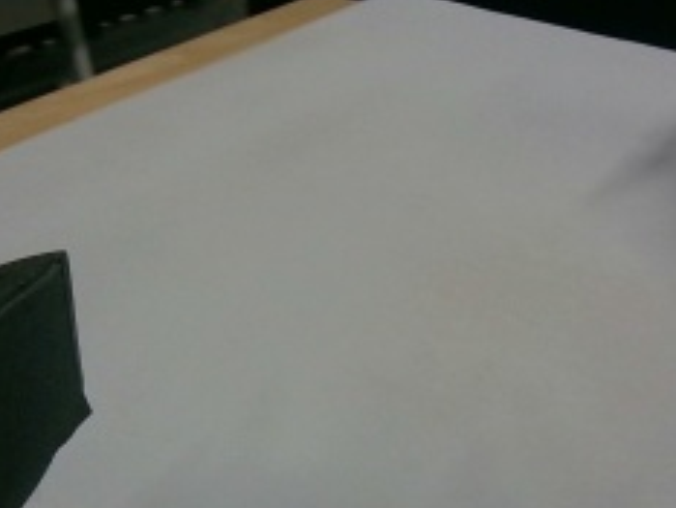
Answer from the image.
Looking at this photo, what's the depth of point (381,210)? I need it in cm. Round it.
36

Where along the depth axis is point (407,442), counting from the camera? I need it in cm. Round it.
24

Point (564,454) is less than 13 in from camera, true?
yep

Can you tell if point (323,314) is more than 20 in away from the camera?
nope

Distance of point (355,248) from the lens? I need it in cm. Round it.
34

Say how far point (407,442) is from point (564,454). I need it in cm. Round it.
6

